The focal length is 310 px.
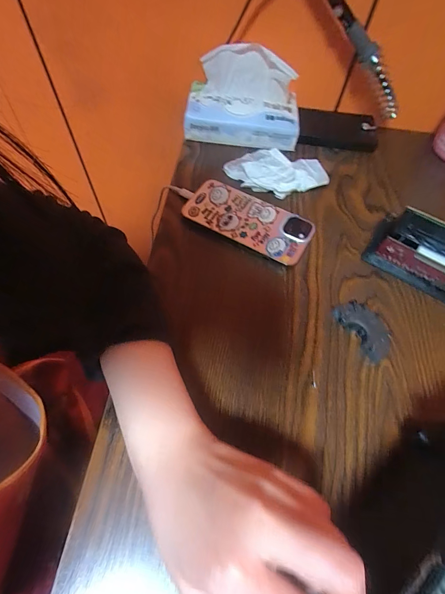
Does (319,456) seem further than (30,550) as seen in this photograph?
No

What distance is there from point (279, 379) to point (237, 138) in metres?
0.324

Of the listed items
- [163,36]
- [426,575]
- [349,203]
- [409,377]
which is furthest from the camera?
[349,203]

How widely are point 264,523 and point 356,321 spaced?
0.208 m

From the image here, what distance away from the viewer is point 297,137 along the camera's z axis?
412mm

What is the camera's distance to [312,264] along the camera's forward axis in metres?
0.332

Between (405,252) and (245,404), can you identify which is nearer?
(245,404)

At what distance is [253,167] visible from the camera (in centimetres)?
37.5

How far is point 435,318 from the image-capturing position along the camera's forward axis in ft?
1.034

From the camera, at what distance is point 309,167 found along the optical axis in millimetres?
394

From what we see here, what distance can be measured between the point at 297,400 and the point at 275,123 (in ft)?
1.121

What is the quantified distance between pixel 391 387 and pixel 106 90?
57.1cm

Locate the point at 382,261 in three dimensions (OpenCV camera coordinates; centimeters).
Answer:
(17.3, -3.8, 33.4)

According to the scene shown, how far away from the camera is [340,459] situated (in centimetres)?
25.0

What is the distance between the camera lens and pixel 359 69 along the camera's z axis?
368 mm

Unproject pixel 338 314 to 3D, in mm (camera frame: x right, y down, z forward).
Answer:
(113, 17, 301)

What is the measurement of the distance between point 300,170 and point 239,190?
8.1cm

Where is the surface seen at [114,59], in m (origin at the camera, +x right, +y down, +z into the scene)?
(-0.151, -0.331, 0.432)

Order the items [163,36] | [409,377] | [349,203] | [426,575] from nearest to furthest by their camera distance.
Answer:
[426,575] < [409,377] < [163,36] < [349,203]

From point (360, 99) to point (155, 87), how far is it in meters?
0.278

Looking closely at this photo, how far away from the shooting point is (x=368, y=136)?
420mm

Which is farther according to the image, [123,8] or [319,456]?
[123,8]

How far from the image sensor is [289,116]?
0.408m
